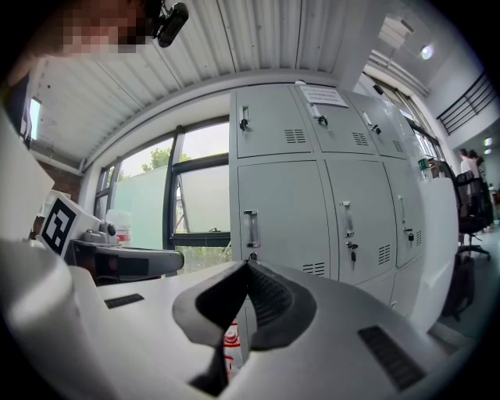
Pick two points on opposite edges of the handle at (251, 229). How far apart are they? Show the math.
True size: about 10.7 cm
Edges: (250, 210), (252, 247)
Size in the image = sqrt((252 - 250)^2 + (247 - 210)^2) = 37 px
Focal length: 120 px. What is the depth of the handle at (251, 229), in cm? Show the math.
Distance from the camera = focal length * true size / size in the image = 120 * 10.7 / 37 = 34.7 cm
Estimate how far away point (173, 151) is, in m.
1.26
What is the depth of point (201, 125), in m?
1.39
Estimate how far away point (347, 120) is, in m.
0.36
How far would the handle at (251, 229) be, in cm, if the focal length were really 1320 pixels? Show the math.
Distance from the camera = focal length * true size / size in the image = 1320 * 10.7 / 37 = 381.7 cm
